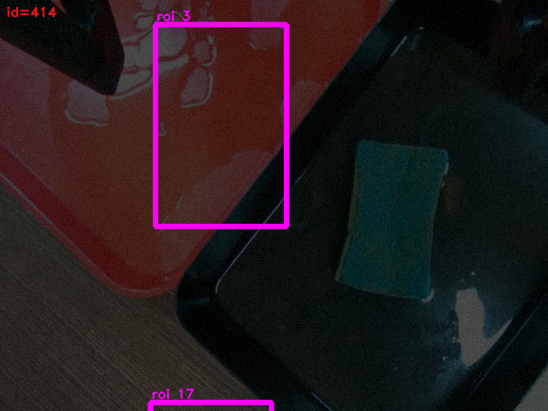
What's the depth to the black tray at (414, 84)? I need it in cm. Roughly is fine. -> That's 25 cm.
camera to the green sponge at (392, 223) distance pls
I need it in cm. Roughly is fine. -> It's 22 cm away.
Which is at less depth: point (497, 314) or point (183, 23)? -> Looks like point (497, 314).
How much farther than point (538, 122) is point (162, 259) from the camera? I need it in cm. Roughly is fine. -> Just about 5 cm.
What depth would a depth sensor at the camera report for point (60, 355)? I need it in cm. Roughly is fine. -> Roughly 30 cm.
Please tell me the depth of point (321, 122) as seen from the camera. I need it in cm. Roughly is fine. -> It's 25 cm away.
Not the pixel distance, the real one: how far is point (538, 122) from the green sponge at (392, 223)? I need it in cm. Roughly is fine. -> About 12 cm.
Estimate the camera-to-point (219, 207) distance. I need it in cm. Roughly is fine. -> I'd estimate 28 cm.
